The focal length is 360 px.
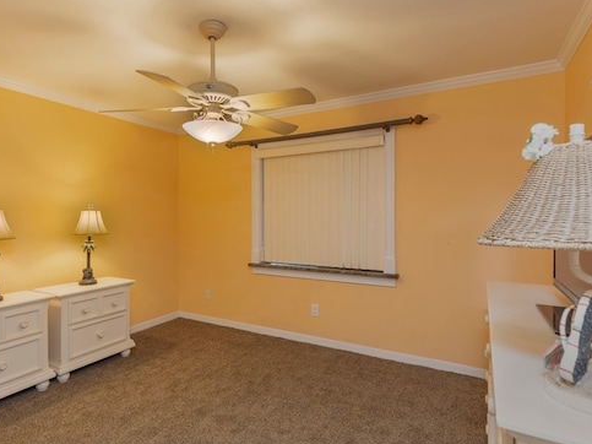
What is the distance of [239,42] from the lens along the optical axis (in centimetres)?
224

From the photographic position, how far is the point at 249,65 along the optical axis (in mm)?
2576

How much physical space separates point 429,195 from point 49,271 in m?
3.36

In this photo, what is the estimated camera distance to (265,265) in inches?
151

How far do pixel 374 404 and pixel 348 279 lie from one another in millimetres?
1179

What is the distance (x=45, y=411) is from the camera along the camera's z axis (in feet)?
7.23

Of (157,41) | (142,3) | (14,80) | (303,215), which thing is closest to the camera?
(142,3)

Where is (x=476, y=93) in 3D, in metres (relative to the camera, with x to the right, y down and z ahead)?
(1.41, -1.02, 3.01)

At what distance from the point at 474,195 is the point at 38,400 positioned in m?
3.55

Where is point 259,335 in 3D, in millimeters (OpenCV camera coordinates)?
(-403, 1198, 3808)

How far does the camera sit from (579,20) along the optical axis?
2181 mm

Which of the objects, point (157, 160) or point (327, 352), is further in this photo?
point (157, 160)

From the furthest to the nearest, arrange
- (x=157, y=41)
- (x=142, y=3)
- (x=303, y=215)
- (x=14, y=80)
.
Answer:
(x=303, y=215), (x=14, y=80), (x=157, y=41), (x=142, y=3)

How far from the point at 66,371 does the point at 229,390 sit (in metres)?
1.27

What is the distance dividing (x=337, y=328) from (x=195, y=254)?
189 cm

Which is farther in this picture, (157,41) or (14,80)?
(14,80)

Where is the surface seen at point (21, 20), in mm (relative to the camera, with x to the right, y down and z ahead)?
(-1549, -1138, 1875)

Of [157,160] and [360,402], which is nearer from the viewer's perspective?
[360,402]

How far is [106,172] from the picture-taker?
3.47 metres

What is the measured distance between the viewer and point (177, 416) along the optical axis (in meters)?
2.24

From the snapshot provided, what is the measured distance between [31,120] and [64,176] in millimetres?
523

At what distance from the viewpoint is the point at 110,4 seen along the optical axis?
5.83 feet

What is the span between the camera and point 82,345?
2780 millimetres
